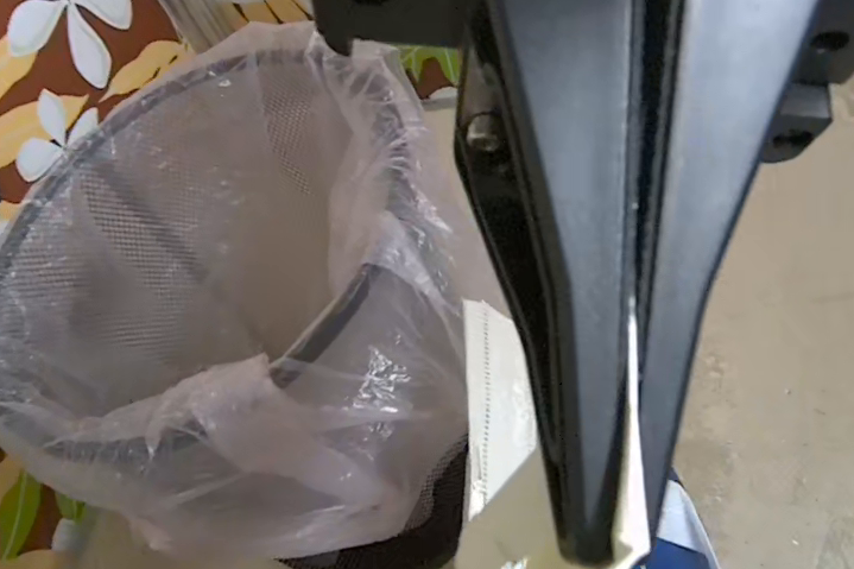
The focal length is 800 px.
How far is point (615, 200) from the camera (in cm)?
10.3
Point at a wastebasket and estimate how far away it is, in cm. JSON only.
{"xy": [221, 304], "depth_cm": 54.5}
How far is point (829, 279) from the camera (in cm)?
56.9
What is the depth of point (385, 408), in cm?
34.3
